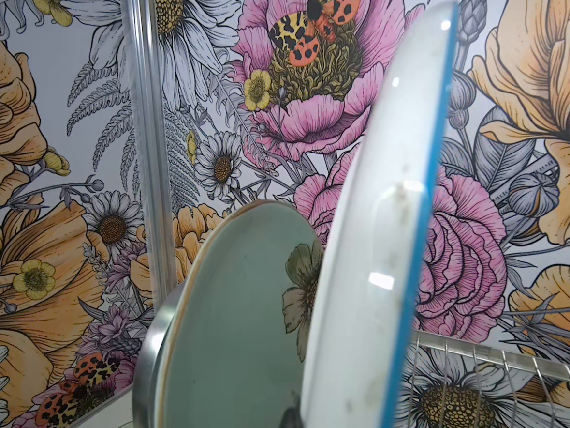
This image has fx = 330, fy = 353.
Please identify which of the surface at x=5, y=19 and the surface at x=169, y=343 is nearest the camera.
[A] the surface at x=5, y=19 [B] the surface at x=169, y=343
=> [B] the surface at x=169, y=343
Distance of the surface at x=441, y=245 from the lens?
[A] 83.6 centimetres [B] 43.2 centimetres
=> [B] 43.2 centimetres
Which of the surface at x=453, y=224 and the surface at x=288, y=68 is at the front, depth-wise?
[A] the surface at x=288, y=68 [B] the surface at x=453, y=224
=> [B] the surface at x=453, y=224
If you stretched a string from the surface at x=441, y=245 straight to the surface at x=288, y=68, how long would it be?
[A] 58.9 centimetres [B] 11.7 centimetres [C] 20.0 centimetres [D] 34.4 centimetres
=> [D] 34.4 centimetres
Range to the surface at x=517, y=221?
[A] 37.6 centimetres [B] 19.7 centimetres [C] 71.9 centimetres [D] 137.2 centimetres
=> [A] 37.6 centimetres
